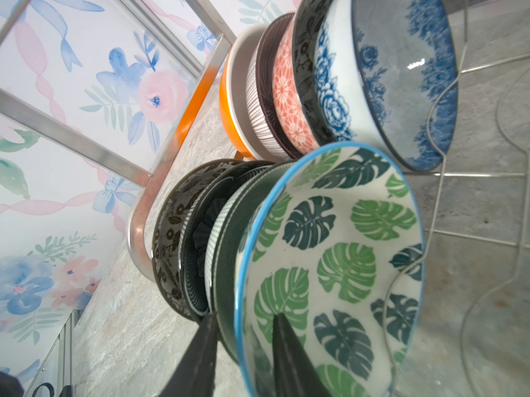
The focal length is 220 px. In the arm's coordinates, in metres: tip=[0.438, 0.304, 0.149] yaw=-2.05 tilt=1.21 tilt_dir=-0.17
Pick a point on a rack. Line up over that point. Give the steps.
Rack: pixel (145, 179)
Spot straight below the gripper: (346, 346)
Offset right in the image ≈ -0.088 m
Offset up in the image ≈ 0.112 m
Image right, in the arm's axes = (cos(yaw), sin(yaw)) = (cos(-2.05), sin(-2.05)) = (-0.461, -0.887)
Image up, in the arm's axes = (-sin(yaw), cos(yaw)) = (0.887, -0.461)
Move = offset right × image right + offset up × image up = -0.088 × (-0.461, -0.887) + 0.112 × (0.887, -0.461) = (0.140, 0.026) m
New position = tip + move = (0.438, 0.304) + (0.140, 0.026) = (0.578, 0.330) m
Distance to move = √(0.140² + 0.026²) = 0.142 m
Already lined up (within 0.02 m)? 0.142 ≥ 0.02, so no
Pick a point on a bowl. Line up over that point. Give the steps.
Bowl: pixel (333, 237)
Spot straight below the gripper: (346, 346)
Offset right in the image ≈ 0.031 m (measured in the arm's xy plane; from this camera angle, the point appears left of the landing spot)
Offset up in the image ≈ 0.051 m
Image right, in the arm's axes = (cos(yaw), sin(yaw)) = (cos(-2.05), sin(-2.05)) = (-0.461, -0.887)
Image up, in the arm's axes = (-sin(yaw), cos(yaw)) = (0.887, -0.461)
Move = offset right × image right + offset up × image up = 0.031 × (-0.461, -0.887) + 0.051 × (0.887, -0.461) = (0.031, -0.051) m
New position = tip + move = (0.438, 0.304) + (0.031, -0.051) = (0.469, 0.253) m
Distance to move = √(0.031² + (-0.051)²) = 0.060 m
Already lined up (within 0.02 m)? 0.060 ≥ 0.02, so no
